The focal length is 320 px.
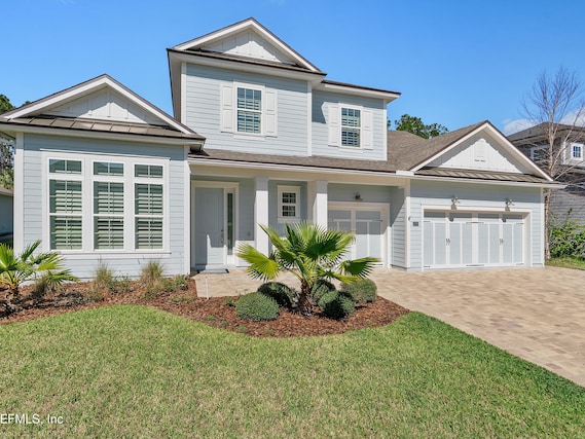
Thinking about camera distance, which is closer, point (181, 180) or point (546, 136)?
point (181, 180)

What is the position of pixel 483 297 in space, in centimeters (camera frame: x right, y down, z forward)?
(493, 202, 838)

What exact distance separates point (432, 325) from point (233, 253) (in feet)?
23.5

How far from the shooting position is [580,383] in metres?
4.06

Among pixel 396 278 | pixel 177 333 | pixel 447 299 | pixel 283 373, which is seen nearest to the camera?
pixel 283 373

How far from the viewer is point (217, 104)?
35.8 feet

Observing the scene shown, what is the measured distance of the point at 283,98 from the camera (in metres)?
11.6

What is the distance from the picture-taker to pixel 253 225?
11407 millimetres

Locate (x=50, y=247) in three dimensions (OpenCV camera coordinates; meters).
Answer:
(-6.39, 0.73, 8.04)

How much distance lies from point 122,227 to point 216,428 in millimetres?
7104

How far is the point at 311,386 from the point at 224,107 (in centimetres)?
969

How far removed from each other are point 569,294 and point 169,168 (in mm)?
11741

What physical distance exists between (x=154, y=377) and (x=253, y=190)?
8.29 m

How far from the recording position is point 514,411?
3464 mm

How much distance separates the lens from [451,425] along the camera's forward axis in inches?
127

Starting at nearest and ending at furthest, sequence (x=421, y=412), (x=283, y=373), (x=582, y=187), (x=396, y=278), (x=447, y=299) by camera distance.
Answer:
(x=421, y=412)
(x=283, y=373)
(x=447, y=299)
(x=396, y=278)
(x=582, y=187)

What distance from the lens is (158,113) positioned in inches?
352

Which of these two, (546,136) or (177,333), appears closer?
(177,333)

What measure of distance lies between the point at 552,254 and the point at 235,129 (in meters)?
18.4

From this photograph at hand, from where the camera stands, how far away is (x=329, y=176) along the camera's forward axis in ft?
37.0

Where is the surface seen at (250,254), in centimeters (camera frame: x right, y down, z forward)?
(-75, 61, 551)

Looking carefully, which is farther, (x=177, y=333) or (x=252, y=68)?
(x=252, y=68)

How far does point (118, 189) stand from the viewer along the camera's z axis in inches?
337
